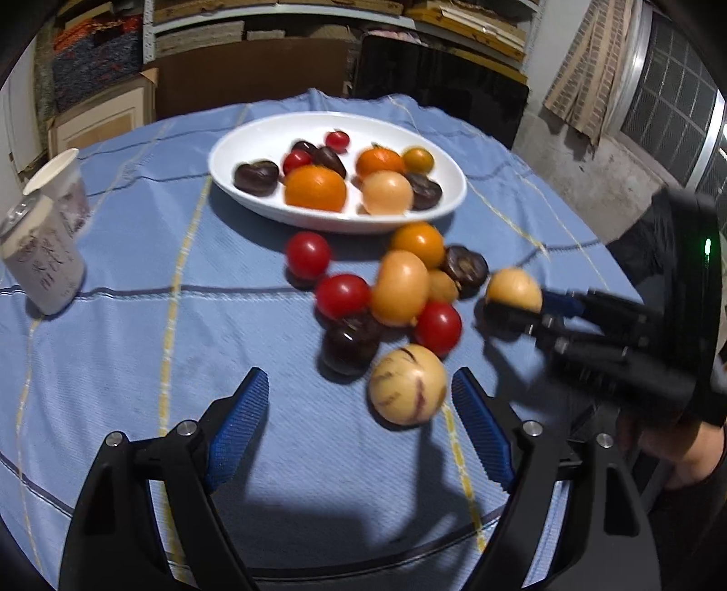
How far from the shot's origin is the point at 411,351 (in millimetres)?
132

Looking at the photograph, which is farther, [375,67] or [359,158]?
[375,67]

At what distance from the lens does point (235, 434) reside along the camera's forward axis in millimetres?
78

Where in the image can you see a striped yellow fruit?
(407, 384)

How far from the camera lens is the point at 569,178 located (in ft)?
3.61

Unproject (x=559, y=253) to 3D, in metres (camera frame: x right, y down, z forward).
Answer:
(0.237, -0.054, 0.266)

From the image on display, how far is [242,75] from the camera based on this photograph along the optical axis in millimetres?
796

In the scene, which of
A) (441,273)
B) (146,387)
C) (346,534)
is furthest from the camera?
(441,273)

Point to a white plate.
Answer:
(450,202)

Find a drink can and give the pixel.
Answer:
[39, 255]

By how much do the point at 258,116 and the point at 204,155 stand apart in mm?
164

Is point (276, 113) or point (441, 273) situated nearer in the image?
point (441, 273)

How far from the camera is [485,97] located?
112.3 centimetres

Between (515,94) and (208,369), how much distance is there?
1.73m

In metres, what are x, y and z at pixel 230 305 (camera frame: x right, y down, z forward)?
(-0.081, 0.003, 0.162)

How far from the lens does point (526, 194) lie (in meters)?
0.33

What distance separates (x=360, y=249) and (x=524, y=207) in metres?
0.21

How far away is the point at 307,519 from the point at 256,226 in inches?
8.00

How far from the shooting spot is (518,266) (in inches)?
9.10

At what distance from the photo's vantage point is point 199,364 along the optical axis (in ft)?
0.45

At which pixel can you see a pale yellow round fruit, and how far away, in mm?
[514, 289], 160 mm

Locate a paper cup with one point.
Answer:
(62, 175)
